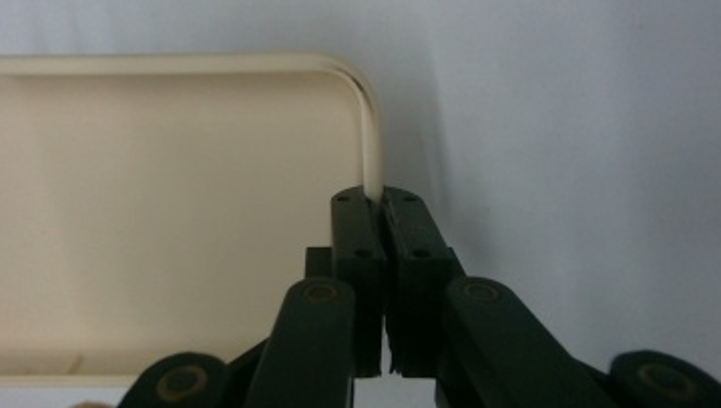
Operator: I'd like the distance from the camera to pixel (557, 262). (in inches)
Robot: ~4.6 in
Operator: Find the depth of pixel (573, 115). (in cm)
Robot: ~11.0 cm
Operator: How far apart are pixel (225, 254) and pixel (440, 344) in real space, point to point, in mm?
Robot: ~70 mm
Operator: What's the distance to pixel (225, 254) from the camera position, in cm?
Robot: ~12.2 cm
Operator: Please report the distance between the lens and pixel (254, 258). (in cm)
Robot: ~12.2 cm
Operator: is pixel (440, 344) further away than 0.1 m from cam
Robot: no
